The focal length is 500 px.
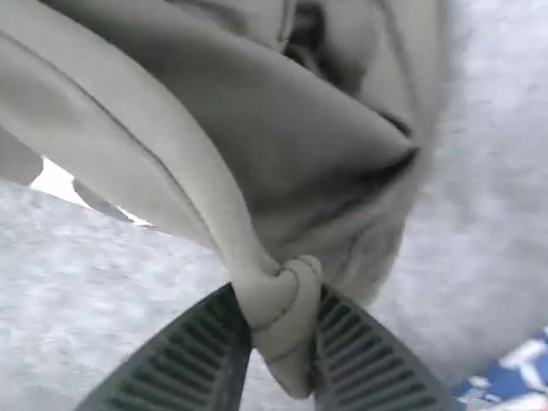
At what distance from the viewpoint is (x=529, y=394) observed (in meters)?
0.236

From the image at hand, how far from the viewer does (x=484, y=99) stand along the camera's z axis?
212 millimetres

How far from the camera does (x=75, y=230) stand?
0.236 metres

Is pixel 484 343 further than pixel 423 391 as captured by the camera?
Yes

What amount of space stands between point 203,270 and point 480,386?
0.498 ft

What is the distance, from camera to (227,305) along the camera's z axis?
0.385ft

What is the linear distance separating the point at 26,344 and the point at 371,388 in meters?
0.219

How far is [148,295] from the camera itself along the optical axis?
0.248 metres

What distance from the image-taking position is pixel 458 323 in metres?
0.252

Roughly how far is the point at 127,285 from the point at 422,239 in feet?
0.465

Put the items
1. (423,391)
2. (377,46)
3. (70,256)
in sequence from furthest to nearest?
(70,256)
(377,46)
(423,391)

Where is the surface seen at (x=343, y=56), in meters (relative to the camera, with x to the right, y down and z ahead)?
(0.027, -0.057, 0.192)

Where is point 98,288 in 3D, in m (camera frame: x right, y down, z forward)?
(-0.082, 0.039, 0.246)

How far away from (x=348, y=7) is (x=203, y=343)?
139 millimetres

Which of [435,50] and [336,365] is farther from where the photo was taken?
[435,50]

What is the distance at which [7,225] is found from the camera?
236 millimetres

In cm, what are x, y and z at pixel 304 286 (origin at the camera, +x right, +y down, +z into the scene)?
(0.7, 2.0, 12.1)

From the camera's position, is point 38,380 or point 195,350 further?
point 38,380

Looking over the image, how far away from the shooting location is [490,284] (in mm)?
244

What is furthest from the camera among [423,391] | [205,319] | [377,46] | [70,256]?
[70,256]

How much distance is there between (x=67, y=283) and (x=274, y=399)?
0.390ft

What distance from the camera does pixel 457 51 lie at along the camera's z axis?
20.4 centimetres

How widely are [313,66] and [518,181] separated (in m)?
0.111
